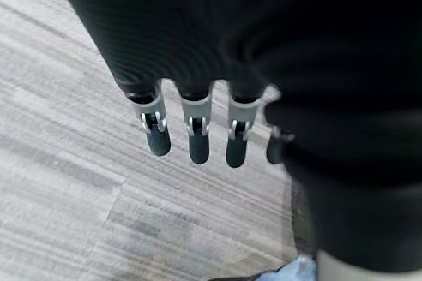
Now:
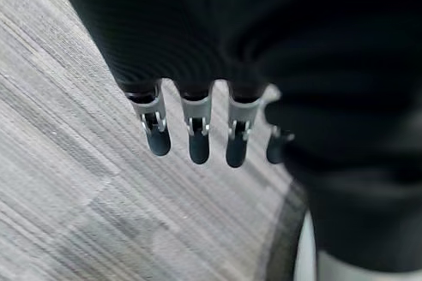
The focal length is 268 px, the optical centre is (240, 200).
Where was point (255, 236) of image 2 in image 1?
[272, 200]
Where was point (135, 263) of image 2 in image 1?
[166, 259]
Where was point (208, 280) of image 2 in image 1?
[238, 256]
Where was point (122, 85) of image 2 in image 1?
on the gripper
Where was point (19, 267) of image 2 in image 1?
out of view
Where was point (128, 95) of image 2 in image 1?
on the gripper
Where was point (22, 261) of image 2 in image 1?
out of view
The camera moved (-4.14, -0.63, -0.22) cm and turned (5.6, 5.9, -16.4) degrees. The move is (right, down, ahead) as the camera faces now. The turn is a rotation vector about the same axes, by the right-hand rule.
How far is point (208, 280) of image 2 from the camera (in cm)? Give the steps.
Same point in image 1: (238, 256)
Lens distortion: small
Corrected for the turn = (238, 256) rotated by (-5.6, -5.9, 16.4) degrees = (190, 277)
Shift in x = 190 − 208 = -18 px
Pixels from centre = 190 − 240 = -50 px
Depth = (focal length × move right − pixels from centre × move ahead) ÷ shift = (268 × (-4.14) − (-50) × (-0.22)) ÷ (-18) = (-1109.52 − 11) ÷ (-18) = -1120.52 ÷ (-18) = 62.3 cm
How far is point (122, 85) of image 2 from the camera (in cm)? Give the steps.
Same point in image 1: it moves with the camera, so can't triangulate
Estimated depth ≈ 11.3 cm
